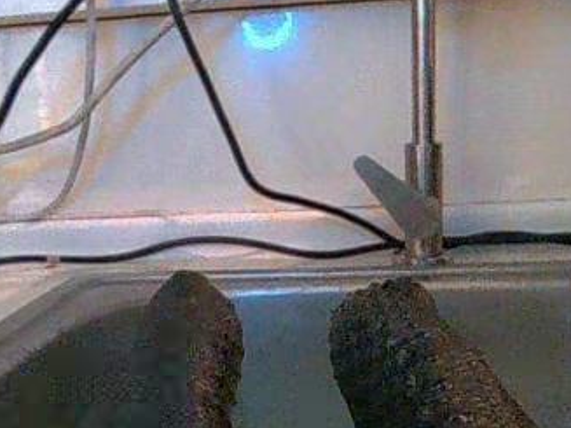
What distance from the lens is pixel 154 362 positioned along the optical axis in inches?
3.03

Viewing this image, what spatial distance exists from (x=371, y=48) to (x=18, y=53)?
11.11 inches

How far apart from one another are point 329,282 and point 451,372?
41.2cm

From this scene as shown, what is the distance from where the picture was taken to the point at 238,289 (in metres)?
0.48

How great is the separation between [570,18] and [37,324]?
1.451ft

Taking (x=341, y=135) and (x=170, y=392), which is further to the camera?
(x=341, y=135)

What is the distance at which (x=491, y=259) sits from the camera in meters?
0.53

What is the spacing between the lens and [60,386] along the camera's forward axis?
1.258 feet

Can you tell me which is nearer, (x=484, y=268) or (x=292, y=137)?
(x=484, y=268)

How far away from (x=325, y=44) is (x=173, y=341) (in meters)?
0.49

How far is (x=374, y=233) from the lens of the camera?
1.780 ft

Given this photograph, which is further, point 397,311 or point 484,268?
point 484,268

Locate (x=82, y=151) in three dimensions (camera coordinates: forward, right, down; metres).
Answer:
(0.552, -0.163, -0.050)

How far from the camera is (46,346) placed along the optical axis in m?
0.39

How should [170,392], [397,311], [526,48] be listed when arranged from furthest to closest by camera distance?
[526,48], [397,311], [170,392]

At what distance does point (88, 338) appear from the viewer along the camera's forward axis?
0.42 meters

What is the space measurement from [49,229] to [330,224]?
0.23 m

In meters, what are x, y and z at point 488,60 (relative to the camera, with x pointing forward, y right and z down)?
(0.551, 0.155, -0.117)

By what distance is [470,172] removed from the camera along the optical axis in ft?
1.85

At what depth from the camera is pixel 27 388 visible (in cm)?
35.0

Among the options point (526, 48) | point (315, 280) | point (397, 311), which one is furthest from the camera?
point (526, 48)

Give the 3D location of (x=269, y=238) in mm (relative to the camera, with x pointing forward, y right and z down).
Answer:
(558, -13, 20)

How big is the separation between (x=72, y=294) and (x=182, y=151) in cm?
16.0
